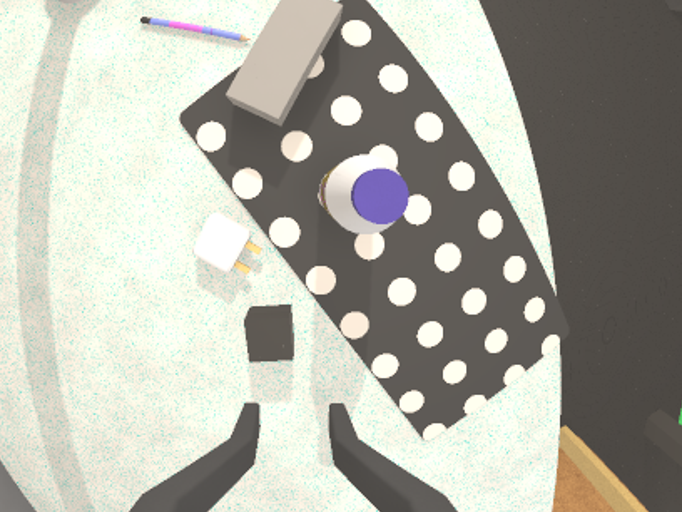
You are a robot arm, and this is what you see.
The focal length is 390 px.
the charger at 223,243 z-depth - 34.3 cm
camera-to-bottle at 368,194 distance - 20.3 cm
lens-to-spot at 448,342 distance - 40.6 cm
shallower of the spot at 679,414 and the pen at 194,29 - The pen at 194,29
